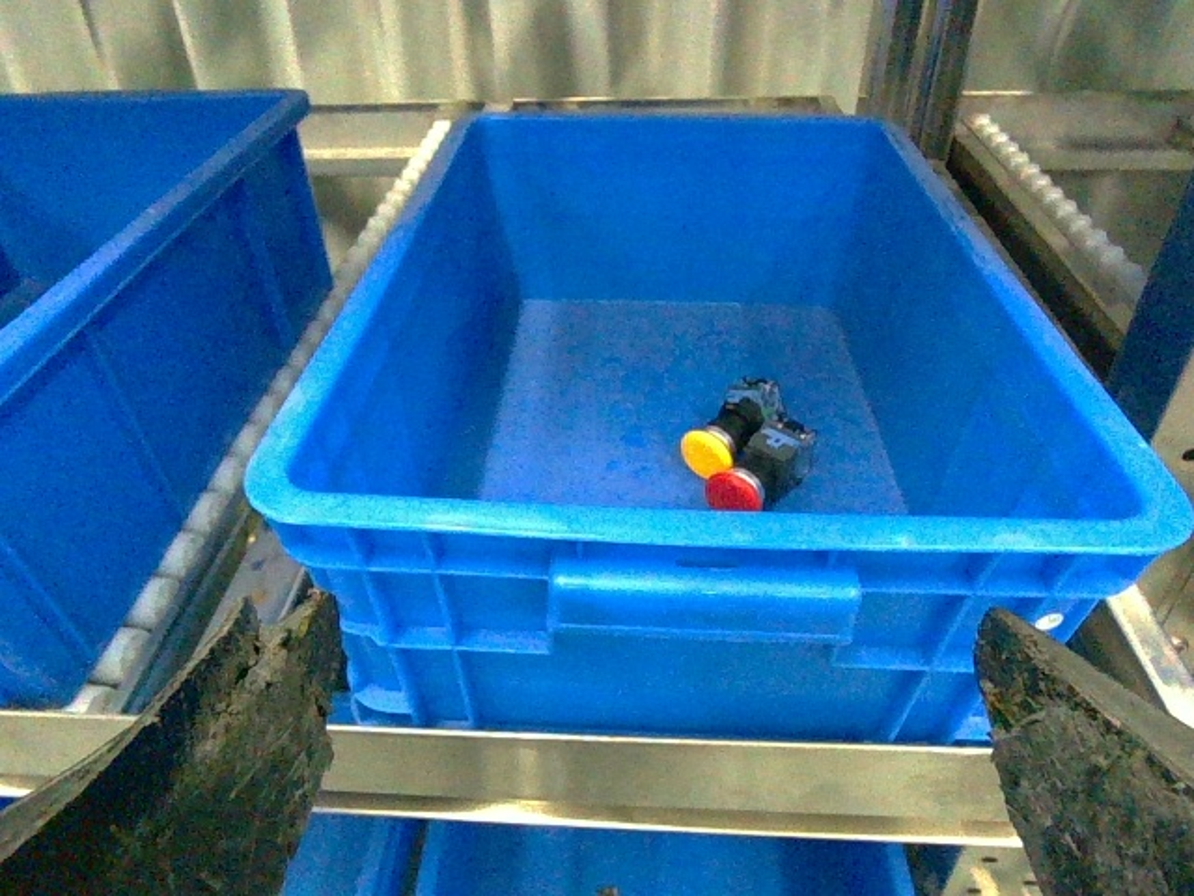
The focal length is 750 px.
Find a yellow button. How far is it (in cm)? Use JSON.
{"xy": [706, 452], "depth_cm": 47.8}
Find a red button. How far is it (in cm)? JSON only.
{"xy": [732, 490], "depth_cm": 45.5}
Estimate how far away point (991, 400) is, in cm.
35.9
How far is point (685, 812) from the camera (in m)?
0.341
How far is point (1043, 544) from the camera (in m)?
0.234
